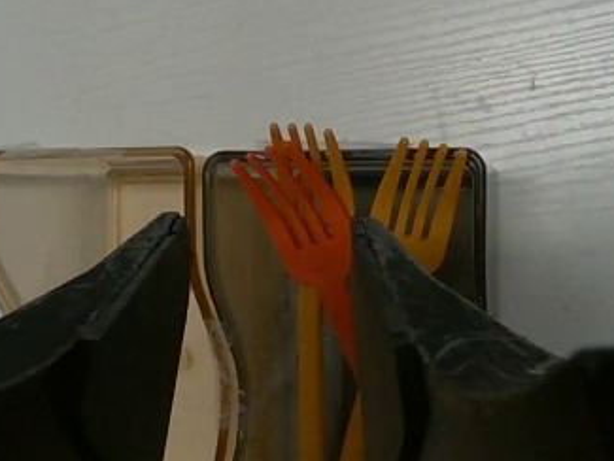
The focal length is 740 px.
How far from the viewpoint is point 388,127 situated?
261 millimetres

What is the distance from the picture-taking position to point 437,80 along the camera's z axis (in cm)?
25.3

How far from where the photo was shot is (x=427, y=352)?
81mm

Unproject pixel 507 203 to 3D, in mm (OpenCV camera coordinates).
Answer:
(67, -9, 249)

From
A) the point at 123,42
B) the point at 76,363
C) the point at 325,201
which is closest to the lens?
the point at 76,363

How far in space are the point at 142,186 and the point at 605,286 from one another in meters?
0.17

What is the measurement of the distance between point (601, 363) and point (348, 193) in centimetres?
16.9

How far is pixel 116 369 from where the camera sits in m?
0.09

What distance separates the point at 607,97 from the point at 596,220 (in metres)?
0.04

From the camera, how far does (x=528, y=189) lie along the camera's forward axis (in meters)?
0.25

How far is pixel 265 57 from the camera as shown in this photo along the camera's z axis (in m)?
0.28

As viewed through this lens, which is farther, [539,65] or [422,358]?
[539,65]

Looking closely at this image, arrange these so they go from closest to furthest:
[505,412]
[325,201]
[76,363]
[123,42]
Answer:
1. [505,412]
2. [76,363]
3. [325,201]
4. [123,42]

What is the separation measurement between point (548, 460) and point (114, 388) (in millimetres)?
64

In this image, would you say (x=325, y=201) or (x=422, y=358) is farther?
(x=325, y=201)

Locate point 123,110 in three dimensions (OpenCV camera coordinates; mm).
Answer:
(-75, -49, 299)

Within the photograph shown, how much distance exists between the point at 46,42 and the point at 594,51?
0.22 metres

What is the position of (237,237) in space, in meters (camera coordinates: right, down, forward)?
(-0.020, 0.002, 0.218)

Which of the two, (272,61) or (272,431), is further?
(272,61)

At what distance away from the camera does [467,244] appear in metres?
0.20

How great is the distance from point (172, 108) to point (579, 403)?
26.9cm

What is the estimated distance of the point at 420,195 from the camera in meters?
0.20

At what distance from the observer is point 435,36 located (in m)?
0.25
